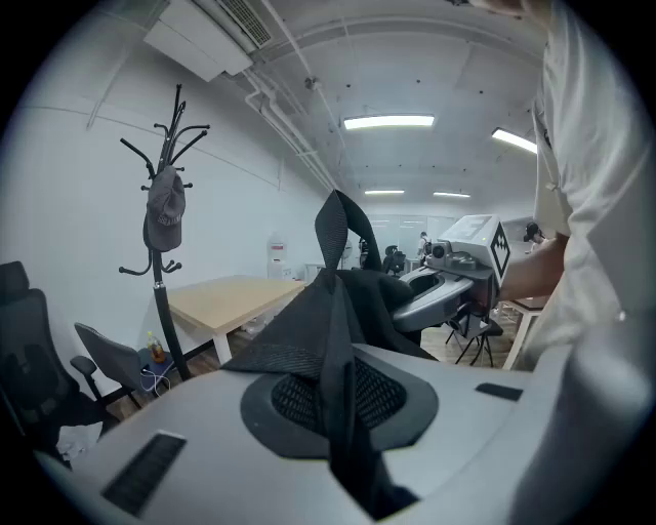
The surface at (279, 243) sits 7.9 ft from the camera.
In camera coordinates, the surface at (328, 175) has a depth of 11.1 ft.
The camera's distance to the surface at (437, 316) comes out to 0.5 ft.
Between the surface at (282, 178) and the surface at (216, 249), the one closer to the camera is the surface at (216, 249).
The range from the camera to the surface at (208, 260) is 4.8 ft.
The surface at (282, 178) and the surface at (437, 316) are 10.1 ft apart.
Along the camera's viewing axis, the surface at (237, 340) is 5.5 ft out.
